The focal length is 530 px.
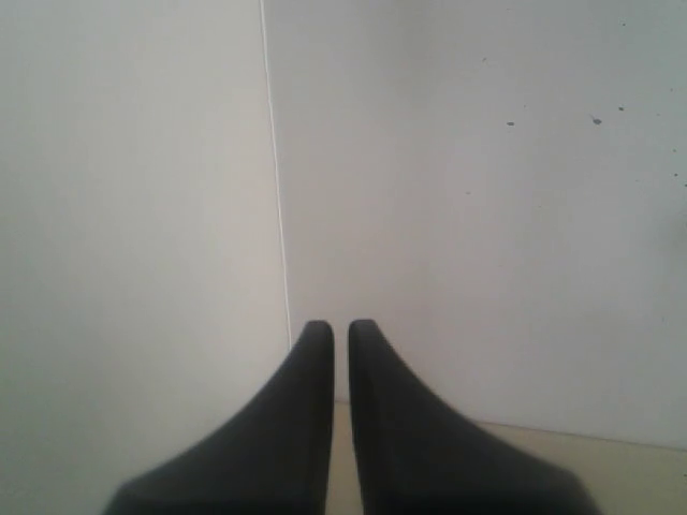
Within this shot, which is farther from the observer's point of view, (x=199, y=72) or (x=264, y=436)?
(x=199, y=72)

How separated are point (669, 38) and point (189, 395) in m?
0.64

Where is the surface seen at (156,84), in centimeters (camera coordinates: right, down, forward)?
(-19.9, -16.0, 57.1)

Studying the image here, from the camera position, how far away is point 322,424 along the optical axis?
0.07 meters

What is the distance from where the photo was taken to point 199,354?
25.48 inches

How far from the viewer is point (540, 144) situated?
57.6 centimetres

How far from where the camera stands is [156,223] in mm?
588

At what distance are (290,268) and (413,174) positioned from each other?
0.713 ft

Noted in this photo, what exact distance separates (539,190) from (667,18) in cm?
19.8

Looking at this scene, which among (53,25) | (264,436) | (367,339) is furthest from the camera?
(53,25)

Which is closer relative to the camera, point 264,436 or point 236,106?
point 264,436

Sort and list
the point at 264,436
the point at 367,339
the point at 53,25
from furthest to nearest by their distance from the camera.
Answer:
the point at 53,25 → the point at 367,339 → the point at 264,436

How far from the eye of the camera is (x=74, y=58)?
511 mm

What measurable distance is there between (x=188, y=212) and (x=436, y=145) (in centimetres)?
29.8

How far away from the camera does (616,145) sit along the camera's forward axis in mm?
552

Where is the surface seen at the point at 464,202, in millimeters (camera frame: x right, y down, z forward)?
(144, -37, 619)

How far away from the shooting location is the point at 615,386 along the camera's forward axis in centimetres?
61.9

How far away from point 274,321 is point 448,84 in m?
0.38

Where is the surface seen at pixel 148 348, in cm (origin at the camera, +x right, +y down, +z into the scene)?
(-21.7, 12.9, 59.9)

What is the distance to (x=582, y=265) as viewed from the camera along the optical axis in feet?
1.95

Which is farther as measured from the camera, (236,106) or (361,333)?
(236,106)

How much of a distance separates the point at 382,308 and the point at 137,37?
0.42m

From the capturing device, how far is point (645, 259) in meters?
0.57
